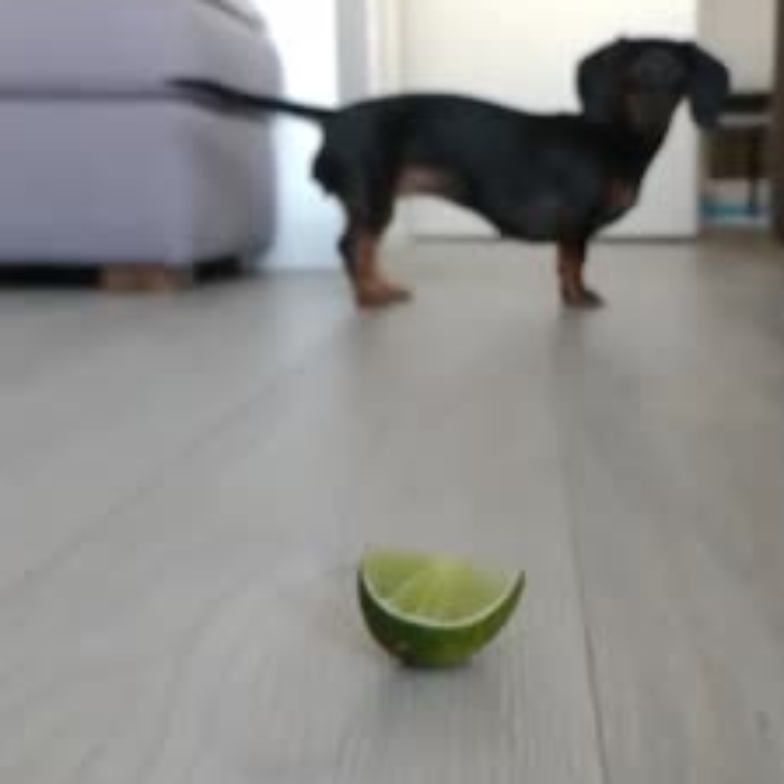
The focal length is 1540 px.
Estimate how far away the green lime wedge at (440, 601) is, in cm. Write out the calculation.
Opposite edges: (356, 596), (522, 596)
Real size ≈ 6.3 cm
Size in pixels = 522 - 356 = 166 px
Depth = focal length · real size / size in pixels = 1540 · 6.3 / 166 = 58.4 cm
